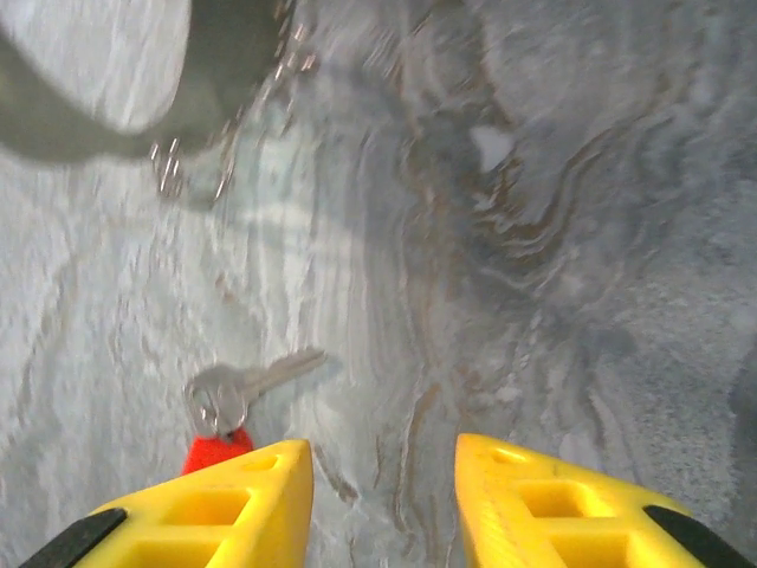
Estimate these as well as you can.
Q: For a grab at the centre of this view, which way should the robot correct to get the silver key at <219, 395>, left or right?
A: Left.
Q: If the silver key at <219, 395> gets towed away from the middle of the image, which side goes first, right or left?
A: Left.
